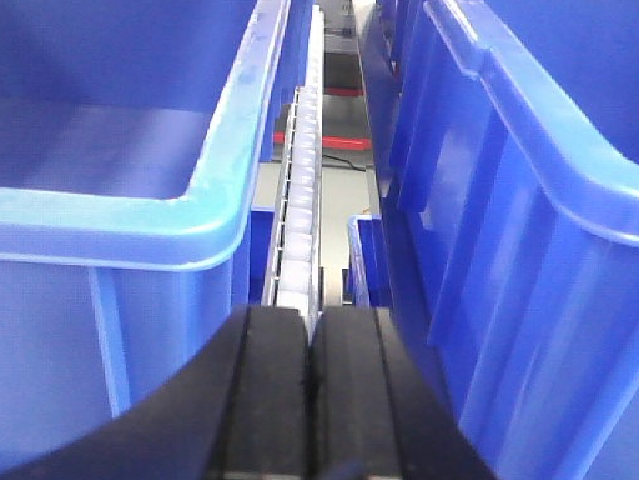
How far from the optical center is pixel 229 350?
9.6 centimetres

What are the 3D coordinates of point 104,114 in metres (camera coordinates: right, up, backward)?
(-0.216, 0.126, -0.609)

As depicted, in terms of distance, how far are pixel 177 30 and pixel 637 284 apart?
1.597 feet

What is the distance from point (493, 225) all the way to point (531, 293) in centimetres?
4.7

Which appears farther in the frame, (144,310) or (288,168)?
(288,168)

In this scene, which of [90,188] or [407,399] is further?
[90,188]

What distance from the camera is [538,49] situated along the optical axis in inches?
19.24

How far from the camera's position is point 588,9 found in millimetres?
475

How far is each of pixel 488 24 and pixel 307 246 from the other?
22.9cm

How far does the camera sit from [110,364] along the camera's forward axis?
205mm

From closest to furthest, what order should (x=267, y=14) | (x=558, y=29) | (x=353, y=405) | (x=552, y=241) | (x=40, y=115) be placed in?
(x=353, y=405)
(x=552, y=241)
(x=267, y=14)
(x=558, y=29)
(x=40, y=115)

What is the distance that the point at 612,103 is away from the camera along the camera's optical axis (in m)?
0.515

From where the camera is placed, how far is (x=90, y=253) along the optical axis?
168 mm

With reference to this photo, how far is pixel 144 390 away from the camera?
23.1 cm

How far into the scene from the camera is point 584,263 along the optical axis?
189 mm

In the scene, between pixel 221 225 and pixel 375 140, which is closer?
pixel 221 225

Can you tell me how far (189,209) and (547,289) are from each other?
0.122m

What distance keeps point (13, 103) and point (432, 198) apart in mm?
449

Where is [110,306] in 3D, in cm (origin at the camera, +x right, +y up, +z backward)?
(-6.3, -2.0, -18.6)

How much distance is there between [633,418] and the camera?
235 mm

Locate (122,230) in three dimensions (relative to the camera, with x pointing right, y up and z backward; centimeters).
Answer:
(-5.3, 0.3, -16.5)

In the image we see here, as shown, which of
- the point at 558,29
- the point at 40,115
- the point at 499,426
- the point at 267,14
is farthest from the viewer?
the point at 40,115

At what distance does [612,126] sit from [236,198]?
17.45 inches
